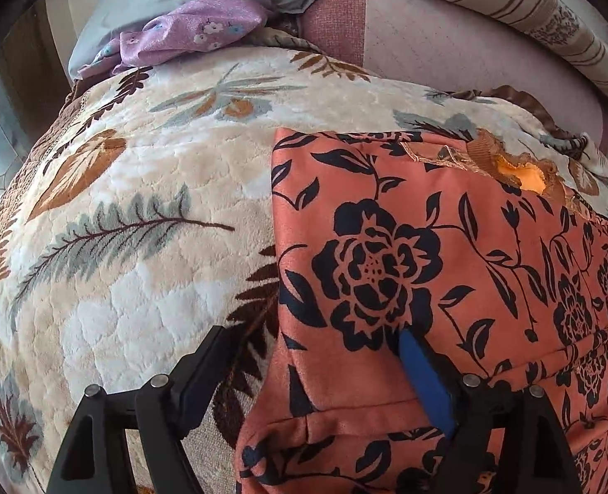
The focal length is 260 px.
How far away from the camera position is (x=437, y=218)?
131 millimetres

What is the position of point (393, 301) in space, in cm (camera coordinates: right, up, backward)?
(4.1, -2.4, -10.8)

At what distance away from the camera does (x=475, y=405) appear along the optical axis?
0.174 ft

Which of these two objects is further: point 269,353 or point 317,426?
point 269,353

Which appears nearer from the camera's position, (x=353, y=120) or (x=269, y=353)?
(x=269, y=353)

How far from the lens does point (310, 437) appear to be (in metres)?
0.079

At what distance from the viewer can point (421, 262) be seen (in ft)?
0.387

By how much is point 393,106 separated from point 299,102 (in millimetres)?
103

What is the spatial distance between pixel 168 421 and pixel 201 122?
234 mm

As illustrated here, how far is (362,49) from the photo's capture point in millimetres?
289

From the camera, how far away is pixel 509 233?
0.129 metres

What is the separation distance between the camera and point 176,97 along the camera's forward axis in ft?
0.789

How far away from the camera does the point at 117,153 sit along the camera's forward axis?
190 mm

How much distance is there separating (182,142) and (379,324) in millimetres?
204

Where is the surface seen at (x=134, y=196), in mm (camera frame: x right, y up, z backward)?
(-129, 40, -160)

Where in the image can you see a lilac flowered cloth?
(197, 30)

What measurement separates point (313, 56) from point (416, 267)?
322 mm

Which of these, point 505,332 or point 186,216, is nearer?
point 505,332
